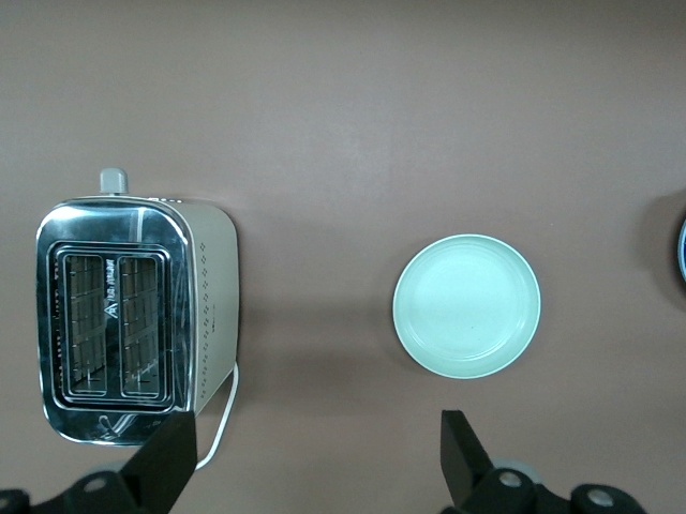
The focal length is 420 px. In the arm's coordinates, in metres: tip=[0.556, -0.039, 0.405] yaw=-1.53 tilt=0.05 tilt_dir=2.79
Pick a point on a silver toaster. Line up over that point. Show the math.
Silver toaster: at (136, 273)
Where the gripper would land: (345, 266)
Gap right in the picture ≈ -0.205 m
Gap up in the picture ≈ 0.019 m
Picture right, in the arm's axes = (cos(yaw), sin(yaw)) = (cos(-1.53), sin(-1.53)) = (0.041, -0.999)
Picture up, in the arm's axes = (-sin(yaw), cos(yaw)) = (0.999, 0.041)
Move = gap right · picture right + gap up · picture up = -0.205 · (0.041, -0.999) + 0.019 · (0.999, 0.041) = (0.011, 0.206) m
Target = tip + move = (0.556, -0.039) + (0.011, 0.206) = (0.567, 0.167) m
Distance to move = √(0.011² + 0.206²) = 0.206 m
Lined up already (within 0.02 m)? 0.206 ≥ 0.02, so no
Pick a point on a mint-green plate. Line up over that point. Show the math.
Mint-green plate: at (467, 295)
Where the gripper would land: (345, 266)
Gap right in the picture ≈ 0.169 m
Gap up in the picture ≈ -0.043 m
Picture right, in the arm's axes = (cos(yaw), sin(yaw)) = (cos(-1.53), sin(-1.53)) = (0.041, -0.999)
Picture up, in the arm's axes = (-sin(yaw), cos(yaw)) = (0.999, 0.041)
Move = gap right · picture right + gap up · picture up = 0.169 · (0.041, -0.999) + (-0.043) · (0.999, 0.041) = (-0.036, -0.171) m
Target = tip + move = (0.556, -0.039) + (-0.036, -0.171) = (0.520, -0.210) m
Distance to move = √((-0.036)² + (-0.171)²) = 0.175 m
Lined up already (within 0.02 m)? 0.175 ≥ 0.02, so no
